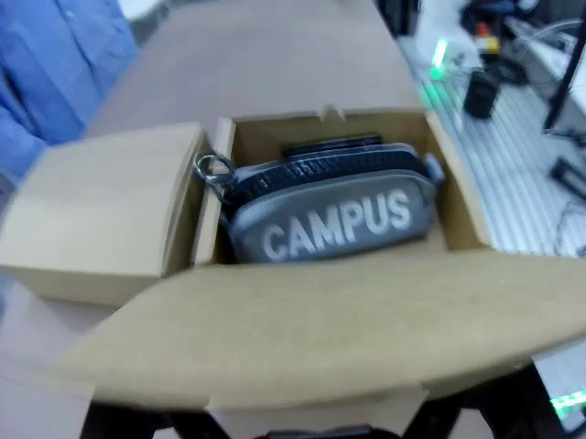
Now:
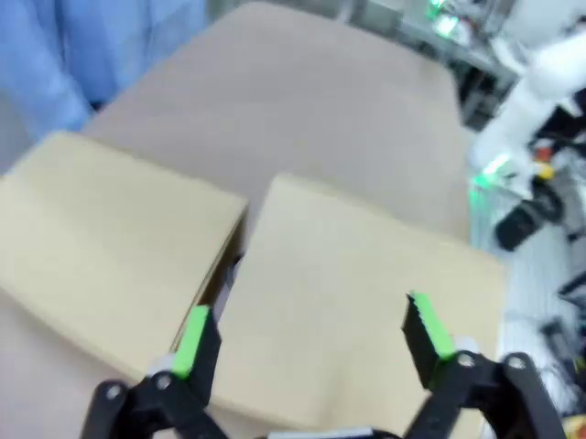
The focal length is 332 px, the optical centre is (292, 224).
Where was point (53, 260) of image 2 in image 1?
[67, 225]
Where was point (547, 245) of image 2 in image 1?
[522, 104]
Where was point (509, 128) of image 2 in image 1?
[435, 16]
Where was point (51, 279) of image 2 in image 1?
[68, 237]
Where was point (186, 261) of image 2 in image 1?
[167, 177]
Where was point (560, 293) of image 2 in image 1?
[545, 129]
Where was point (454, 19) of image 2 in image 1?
out of view
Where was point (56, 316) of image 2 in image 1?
[77, 260]
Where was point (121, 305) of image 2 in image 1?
[125, 227]
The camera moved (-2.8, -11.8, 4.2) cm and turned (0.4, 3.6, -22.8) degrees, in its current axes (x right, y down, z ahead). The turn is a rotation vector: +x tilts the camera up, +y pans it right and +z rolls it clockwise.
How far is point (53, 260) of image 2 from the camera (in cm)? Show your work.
In image 1: (67, 225)
Lens distortion: too large to triangulate
Depth by eye: about 22.4 cm
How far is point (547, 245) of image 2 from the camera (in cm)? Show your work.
In image 1: (522, 104)
Lens distortion: too large to triangulate
Depth by eye: about 70.4 cm
